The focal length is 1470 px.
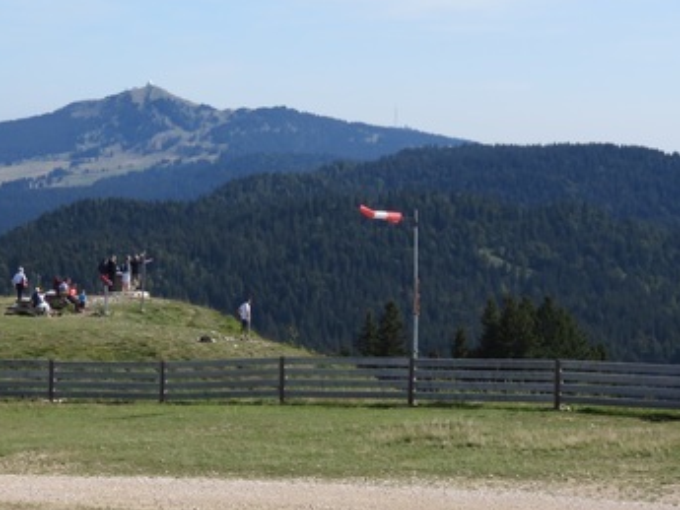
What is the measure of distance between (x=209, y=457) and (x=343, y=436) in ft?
11.6

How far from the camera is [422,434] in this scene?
30525 millimetres

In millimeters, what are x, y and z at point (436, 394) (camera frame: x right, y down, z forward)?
(2384, 3451, 36496)

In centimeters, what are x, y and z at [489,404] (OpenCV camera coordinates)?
(361, 361, 3567)

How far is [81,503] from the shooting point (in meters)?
23.9

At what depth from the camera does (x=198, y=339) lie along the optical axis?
50507mm

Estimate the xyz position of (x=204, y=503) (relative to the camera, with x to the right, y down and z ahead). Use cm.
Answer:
(-221, 402, 2401)

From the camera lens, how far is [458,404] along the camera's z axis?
1416 inches

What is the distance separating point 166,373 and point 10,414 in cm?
447

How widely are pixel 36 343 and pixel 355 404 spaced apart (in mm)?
14101

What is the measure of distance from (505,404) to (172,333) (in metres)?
18.3

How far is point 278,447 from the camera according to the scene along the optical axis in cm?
2964

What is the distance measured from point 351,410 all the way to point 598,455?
8.84 metres

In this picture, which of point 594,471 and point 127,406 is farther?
point 127,406

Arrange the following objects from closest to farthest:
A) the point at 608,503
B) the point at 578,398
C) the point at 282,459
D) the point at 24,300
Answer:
1. the point at 608,503
2. the point at 282,459
3. the point at 578,398
4. the point at 24,300

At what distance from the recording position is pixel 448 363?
3674 centimetres

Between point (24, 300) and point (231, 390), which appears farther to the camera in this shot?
point (24, 300)

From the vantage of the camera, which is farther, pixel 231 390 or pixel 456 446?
pixel 231 390

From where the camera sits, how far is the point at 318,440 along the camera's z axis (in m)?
30.6

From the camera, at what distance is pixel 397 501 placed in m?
23.9

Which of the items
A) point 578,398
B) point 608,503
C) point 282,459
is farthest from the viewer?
point 578,398

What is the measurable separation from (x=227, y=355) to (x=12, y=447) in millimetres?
18895

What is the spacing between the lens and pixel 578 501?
23.7 metres
